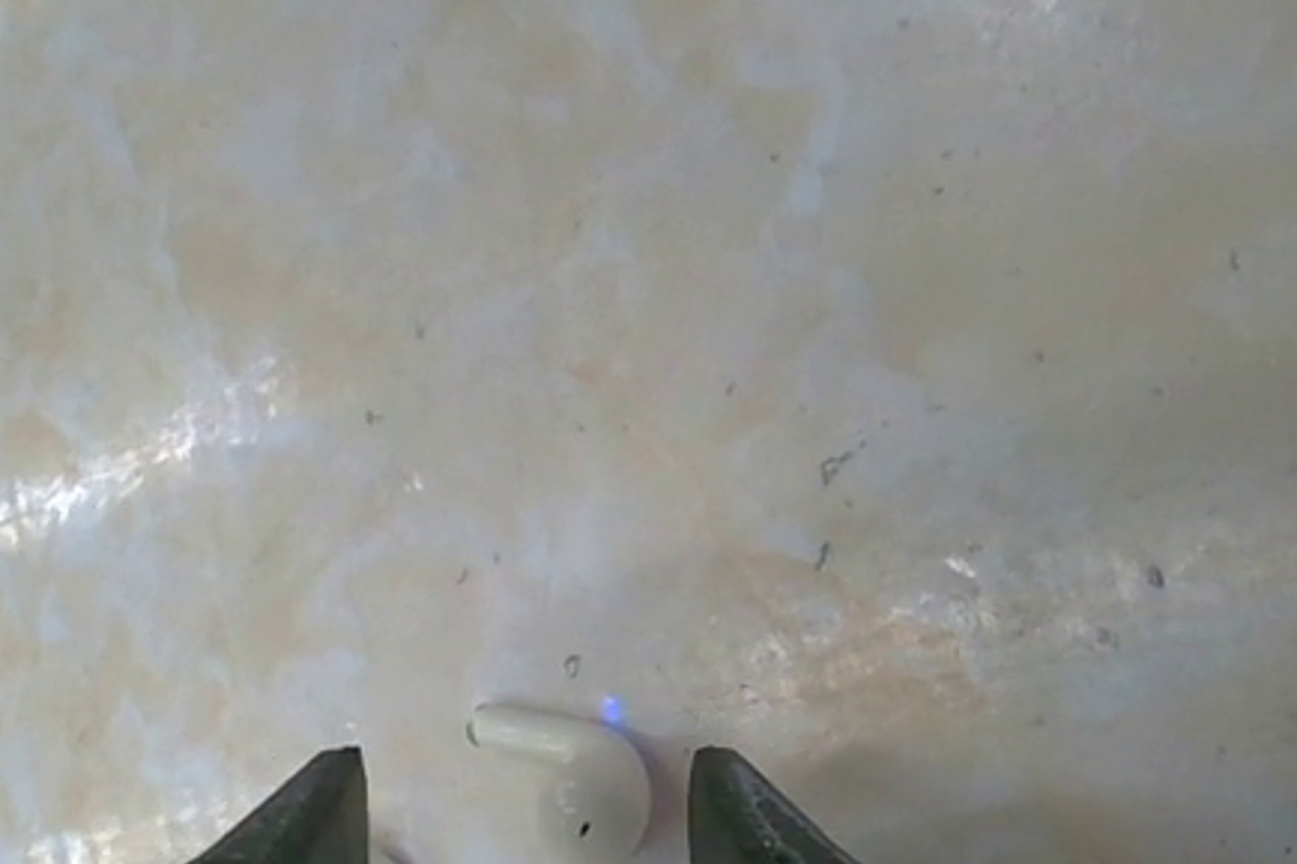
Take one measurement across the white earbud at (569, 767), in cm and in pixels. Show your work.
True size ≈ 2.5 cm
Opposite edges: (528, 709), (630, 853)
Size in the image = √((630 − 528)² + (853 − 709)²) = 176 px
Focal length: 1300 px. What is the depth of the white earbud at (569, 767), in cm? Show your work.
Distance from the camera = focal length × true size ÷ size in the image = 1300 × 2.5 ÷ 176 = 18.5 cm
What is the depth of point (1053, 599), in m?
0.152
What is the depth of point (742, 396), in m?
0.173
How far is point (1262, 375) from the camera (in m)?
0.142
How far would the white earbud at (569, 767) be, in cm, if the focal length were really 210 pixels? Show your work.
Distance from the camera = focal length × true size ÷ size in the image = 210 × 2.5 ÷ 176 = 3.0 cm
